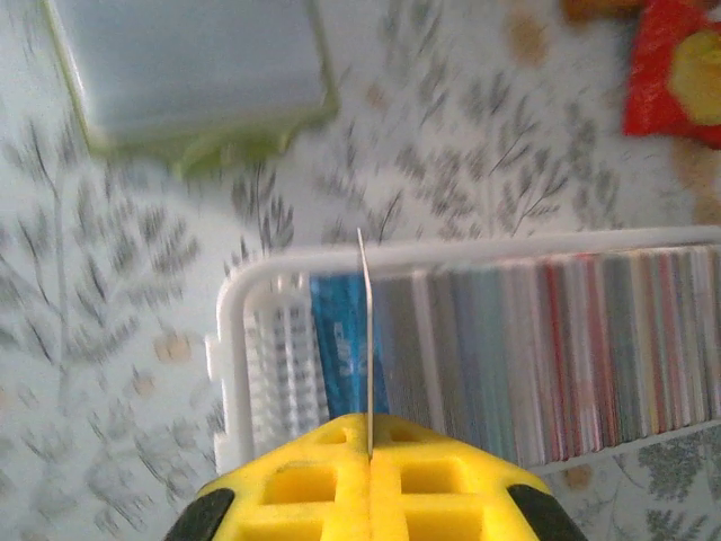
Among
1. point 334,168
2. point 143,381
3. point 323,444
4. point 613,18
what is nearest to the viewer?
point 323,444

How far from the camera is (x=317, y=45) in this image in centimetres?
19.6

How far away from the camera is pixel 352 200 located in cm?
21.1

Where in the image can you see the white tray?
[242,338]

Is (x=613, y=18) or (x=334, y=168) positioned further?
(x=613, y=18)

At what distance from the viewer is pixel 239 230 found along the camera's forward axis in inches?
7.67

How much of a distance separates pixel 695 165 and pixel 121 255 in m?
0.337

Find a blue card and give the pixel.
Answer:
(338, 349)

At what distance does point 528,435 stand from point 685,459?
7.36 inches

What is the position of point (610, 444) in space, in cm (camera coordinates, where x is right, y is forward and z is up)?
(10.7, 18.9, -7.6)

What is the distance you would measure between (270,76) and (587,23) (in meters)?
0.191

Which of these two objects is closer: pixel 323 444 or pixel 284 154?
pixel 323 444

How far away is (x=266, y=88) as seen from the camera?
18.9 cm

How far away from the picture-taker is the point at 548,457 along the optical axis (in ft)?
0.586

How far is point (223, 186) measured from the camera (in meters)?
0.192

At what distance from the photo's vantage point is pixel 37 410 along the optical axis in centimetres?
17.2

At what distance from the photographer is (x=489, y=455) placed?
0.235 ft

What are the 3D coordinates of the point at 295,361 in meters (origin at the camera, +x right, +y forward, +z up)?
(-0.031, 0.201, -0.042)

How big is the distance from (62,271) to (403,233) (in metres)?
0.148
